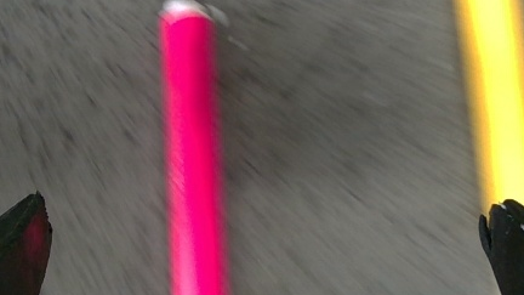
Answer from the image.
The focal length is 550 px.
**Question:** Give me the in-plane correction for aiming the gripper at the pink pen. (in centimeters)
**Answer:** left by 1.7 and up by 0.6

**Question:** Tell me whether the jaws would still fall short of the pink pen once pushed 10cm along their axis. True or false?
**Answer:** False.

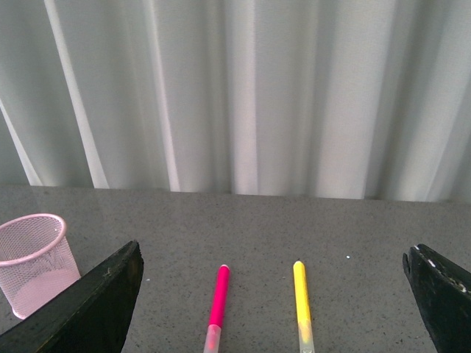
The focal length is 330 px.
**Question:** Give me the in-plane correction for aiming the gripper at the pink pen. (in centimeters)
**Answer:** left by 3.8 and down by 27.1

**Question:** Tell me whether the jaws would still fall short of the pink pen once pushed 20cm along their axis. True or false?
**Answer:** False.

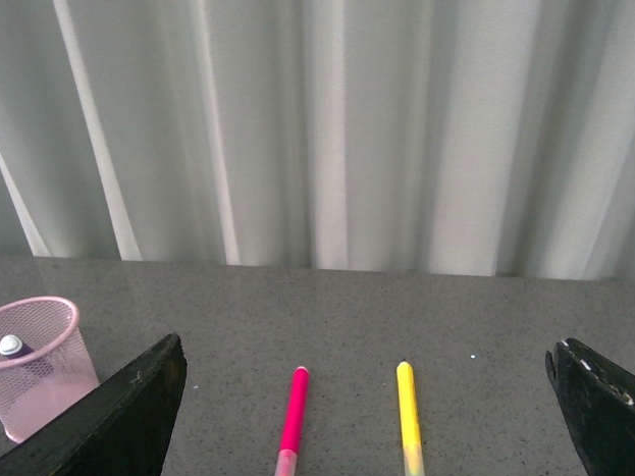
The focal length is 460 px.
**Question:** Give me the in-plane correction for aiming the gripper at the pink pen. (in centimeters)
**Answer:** left by 3.7 and down by 27.1

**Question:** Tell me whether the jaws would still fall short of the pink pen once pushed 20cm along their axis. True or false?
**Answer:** False.

